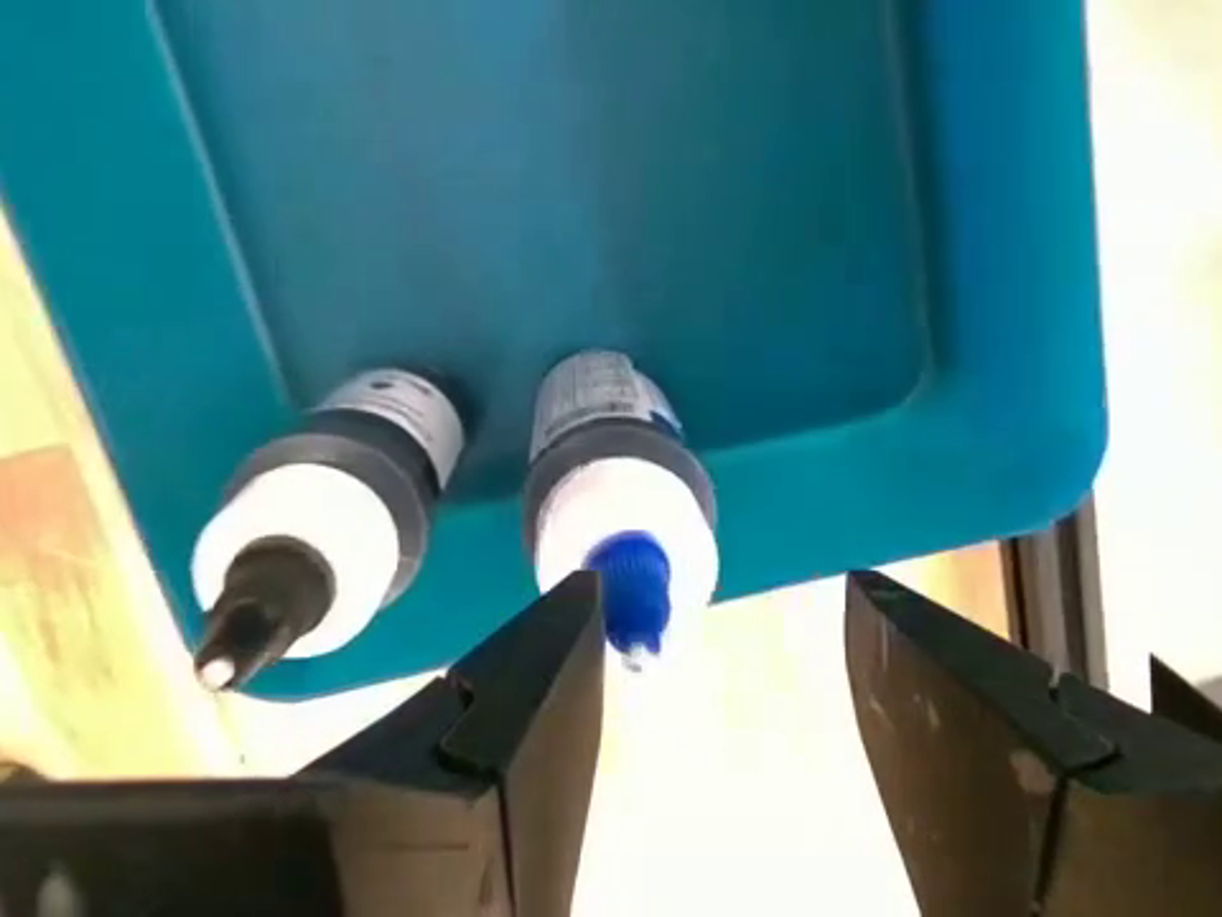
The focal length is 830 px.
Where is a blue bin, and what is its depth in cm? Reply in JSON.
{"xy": [752, 189], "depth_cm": 20.3}
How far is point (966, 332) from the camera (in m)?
0.205
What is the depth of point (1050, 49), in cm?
14.9
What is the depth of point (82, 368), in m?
0.139
